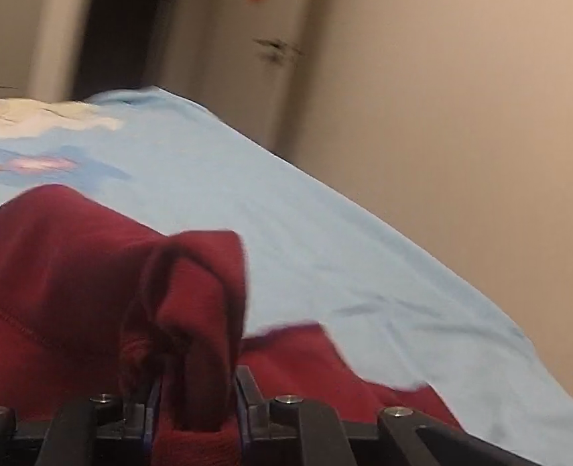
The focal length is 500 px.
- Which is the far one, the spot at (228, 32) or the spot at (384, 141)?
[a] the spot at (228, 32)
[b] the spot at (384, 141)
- a
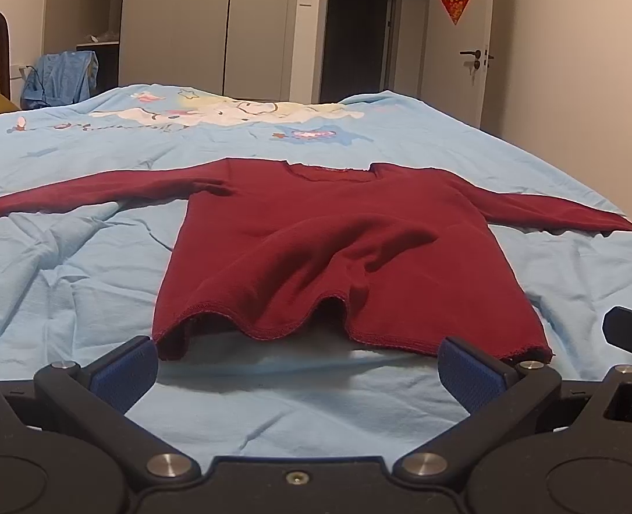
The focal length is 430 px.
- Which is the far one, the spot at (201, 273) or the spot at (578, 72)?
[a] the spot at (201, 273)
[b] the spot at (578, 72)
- b
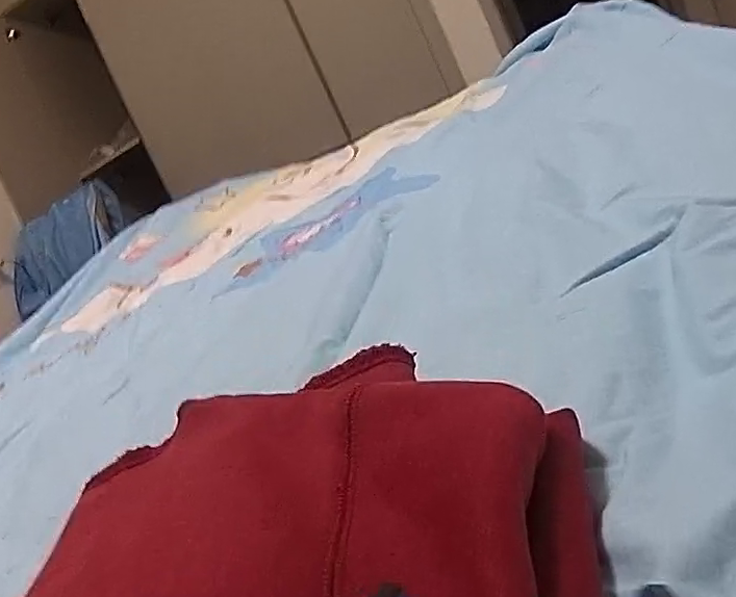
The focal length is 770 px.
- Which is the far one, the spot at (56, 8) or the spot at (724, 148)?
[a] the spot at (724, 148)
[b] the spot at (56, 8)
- b
